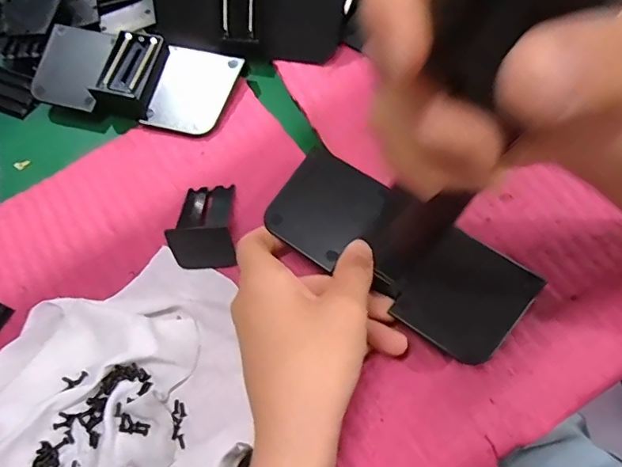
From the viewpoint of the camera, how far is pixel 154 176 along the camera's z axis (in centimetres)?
34.5

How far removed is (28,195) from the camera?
1.135ft

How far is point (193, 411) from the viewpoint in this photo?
27.3cm

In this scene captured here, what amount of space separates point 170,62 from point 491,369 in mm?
313

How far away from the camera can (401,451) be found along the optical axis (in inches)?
10.11

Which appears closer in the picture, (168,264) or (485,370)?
(485,370)

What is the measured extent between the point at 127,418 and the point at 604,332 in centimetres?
27.7

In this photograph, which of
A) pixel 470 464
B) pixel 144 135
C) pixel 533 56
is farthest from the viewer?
pixel 144 135

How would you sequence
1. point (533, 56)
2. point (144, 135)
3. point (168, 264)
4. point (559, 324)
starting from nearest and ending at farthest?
point (533, 56), point (559, 324), point (168, 264), point (144, 135)

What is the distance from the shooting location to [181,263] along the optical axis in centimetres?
30.5

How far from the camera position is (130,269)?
1.029 ft

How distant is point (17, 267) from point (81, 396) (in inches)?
4.26

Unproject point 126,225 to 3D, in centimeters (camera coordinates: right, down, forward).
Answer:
(-12.8, -0.5, 32.9)

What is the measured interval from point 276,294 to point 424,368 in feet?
0.34

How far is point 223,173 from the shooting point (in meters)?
0.34

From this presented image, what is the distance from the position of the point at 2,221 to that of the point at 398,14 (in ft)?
1.07

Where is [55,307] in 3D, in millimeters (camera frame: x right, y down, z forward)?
(-160, 46, 298)

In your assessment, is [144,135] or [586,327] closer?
[586,327]

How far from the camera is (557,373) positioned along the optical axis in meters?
0.27

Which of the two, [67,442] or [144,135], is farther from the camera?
[144,135]

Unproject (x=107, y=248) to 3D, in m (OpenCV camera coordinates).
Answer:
(-0.138, 0.010, 0.322)

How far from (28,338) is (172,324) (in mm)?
86

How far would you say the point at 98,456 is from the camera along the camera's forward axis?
0.867 ft
